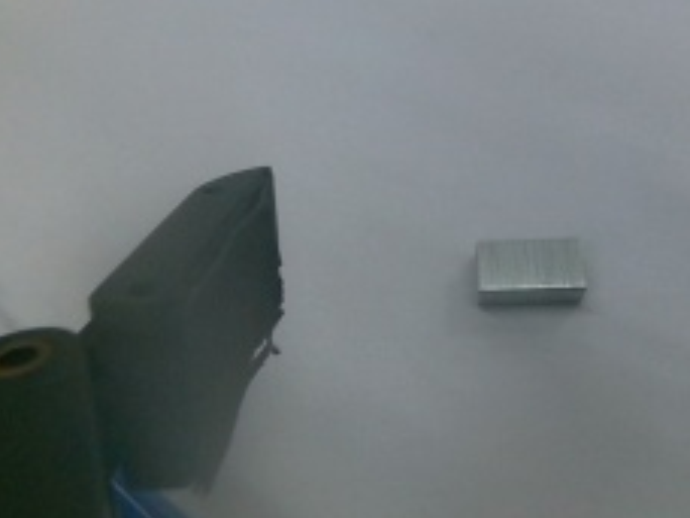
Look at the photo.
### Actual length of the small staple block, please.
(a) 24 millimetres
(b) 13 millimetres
a

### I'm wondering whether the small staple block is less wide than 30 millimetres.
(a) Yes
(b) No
a

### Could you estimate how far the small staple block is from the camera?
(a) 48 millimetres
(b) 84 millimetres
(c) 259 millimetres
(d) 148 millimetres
d

